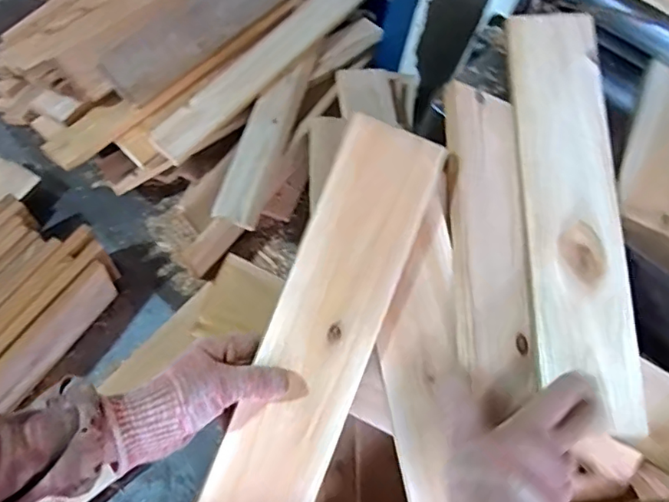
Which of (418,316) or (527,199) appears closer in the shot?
(418,316)

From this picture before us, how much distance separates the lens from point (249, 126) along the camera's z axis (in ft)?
2.469

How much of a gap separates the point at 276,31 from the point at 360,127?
432mm

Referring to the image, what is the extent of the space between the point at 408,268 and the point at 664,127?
14.07 inches

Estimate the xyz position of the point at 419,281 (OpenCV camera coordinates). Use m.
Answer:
(0.075, 0.027, 0.484)

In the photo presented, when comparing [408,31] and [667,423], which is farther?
[408,31]

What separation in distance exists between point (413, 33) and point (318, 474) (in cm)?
61.2

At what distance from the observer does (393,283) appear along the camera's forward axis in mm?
471

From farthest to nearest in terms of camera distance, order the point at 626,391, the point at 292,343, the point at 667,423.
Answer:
the point at 667,423 > the point at 626,391 > the point at 292,343

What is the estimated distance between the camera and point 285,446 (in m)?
0.446

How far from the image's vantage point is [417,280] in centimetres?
48.3

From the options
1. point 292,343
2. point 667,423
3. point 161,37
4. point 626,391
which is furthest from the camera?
point 161,37

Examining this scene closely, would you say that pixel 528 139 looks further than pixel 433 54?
No

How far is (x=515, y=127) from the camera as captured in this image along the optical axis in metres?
0.559

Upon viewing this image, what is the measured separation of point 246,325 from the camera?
51.2 centimetres

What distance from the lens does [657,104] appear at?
0.628 metres

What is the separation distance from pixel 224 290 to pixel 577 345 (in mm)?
336

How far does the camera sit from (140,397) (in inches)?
15.80

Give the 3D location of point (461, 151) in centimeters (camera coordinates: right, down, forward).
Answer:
(12.1, -9.5, 52.2)

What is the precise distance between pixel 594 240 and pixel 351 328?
258 mm

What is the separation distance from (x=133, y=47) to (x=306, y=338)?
1.710 ft

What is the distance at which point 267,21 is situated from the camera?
0.828 meters

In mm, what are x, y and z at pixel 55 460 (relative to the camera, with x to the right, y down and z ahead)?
(-192, 144, 358)
